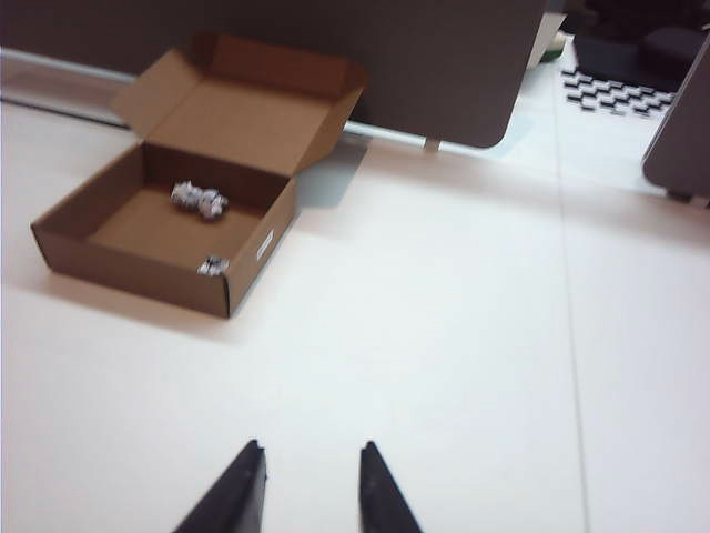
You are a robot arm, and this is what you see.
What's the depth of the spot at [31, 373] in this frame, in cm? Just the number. 44
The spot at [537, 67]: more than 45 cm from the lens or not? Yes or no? yes
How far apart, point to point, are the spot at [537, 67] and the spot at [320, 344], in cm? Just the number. 92
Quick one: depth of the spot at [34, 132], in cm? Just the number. 72
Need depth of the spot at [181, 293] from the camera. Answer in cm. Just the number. 50
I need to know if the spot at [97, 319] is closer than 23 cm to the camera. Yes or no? no
